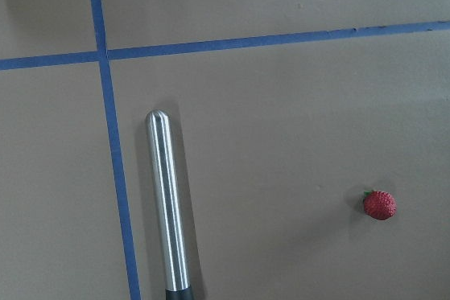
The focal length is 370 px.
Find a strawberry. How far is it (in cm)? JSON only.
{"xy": [378, 203], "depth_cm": 38.3}
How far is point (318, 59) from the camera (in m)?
0.395
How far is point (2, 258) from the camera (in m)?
0.353
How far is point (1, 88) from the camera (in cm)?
34.9
